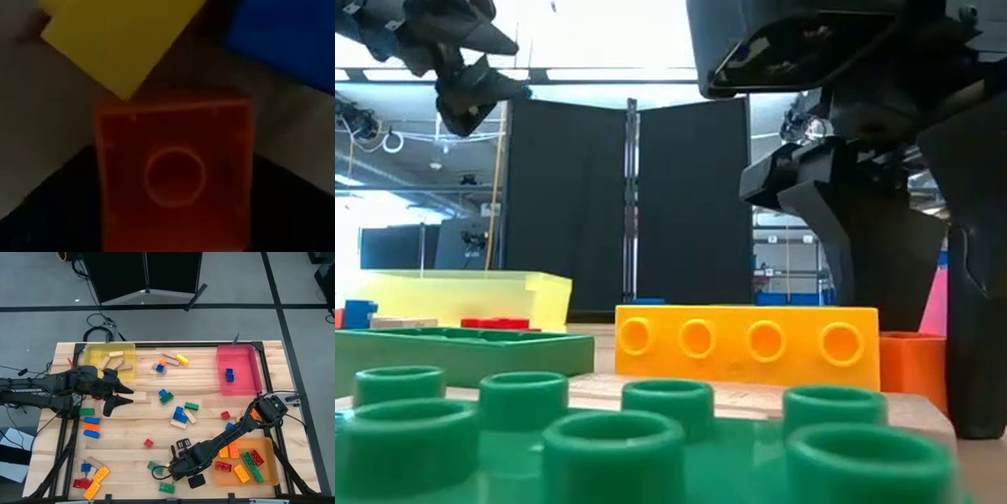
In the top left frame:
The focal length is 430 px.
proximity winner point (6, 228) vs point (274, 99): Point (6, 228)
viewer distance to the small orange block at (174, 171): 86 mm
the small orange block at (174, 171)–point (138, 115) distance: 14 mm
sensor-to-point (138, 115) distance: 81 mm
